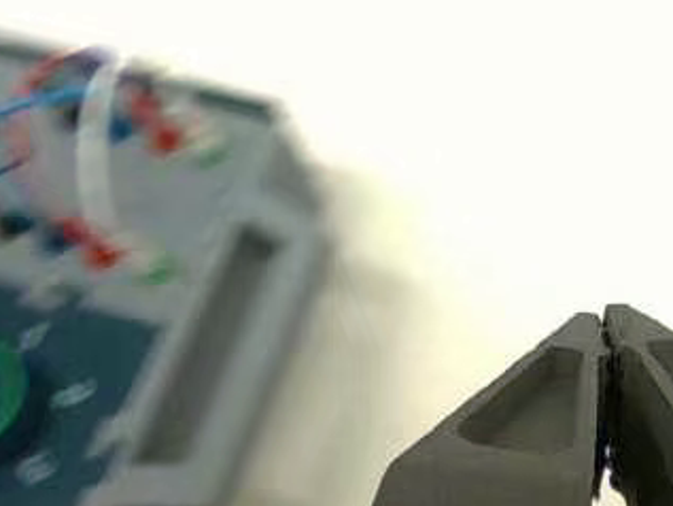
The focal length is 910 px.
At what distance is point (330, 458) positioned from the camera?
0.438m

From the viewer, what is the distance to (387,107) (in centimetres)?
50.5

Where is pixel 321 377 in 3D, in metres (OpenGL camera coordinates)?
(-0.004, -0.060, -0.454)

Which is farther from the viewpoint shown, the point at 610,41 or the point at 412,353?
the point at 610,41

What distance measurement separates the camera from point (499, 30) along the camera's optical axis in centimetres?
50.8

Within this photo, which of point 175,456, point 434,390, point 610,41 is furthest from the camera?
point 610,41

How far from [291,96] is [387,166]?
0.073m

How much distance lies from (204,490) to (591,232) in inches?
8.69

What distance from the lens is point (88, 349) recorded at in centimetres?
38.8

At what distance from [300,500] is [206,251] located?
0.126 metres

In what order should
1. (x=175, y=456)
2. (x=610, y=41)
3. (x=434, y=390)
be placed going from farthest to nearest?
(x=610, y=41) > (x=434, y=390) > (x=175, y=456)

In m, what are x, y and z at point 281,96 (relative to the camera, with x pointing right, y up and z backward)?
(-0.028, 0.088, -0.522)

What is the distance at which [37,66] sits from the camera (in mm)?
452

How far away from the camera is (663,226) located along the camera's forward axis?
1.447 ft

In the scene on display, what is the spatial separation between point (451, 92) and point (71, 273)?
0.712ft

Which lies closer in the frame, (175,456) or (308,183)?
(175,456)

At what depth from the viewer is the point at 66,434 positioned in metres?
0.376

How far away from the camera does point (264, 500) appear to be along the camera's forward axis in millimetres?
438

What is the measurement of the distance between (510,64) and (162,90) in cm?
19.0

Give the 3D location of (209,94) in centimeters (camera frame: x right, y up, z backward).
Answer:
(-5.4, 7.2, -42.5)

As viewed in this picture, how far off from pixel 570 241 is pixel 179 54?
0.254 meters

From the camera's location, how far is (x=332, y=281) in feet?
1.548
